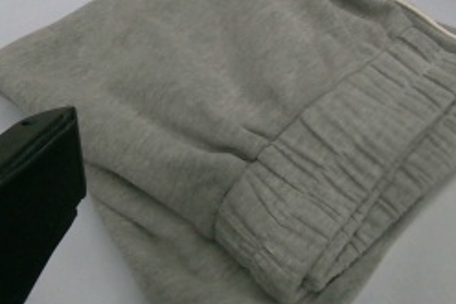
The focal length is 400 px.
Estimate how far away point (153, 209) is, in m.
0.169
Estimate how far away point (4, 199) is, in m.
0.061
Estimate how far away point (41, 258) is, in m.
0.072
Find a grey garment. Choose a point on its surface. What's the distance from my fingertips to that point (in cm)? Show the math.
Where the fingertips would meet: pixel (266, 122), depth ~ 11.4 cm
Grey garment: pixel (273, 93), depth ~ 18.1 cm
Ahead = object depth - fingertip depth = 18.1 - 11.4 = 6.7 cm
Right of the fingertips ~ 0.9 cm
Down from the fingertips ~ -0.9 cm
Distance = sqrt(ahead**2 + right**2 + down**2) = sqrt(6.7**2 + 0.9**2 + (-0.9)**2) = 6.8 cm
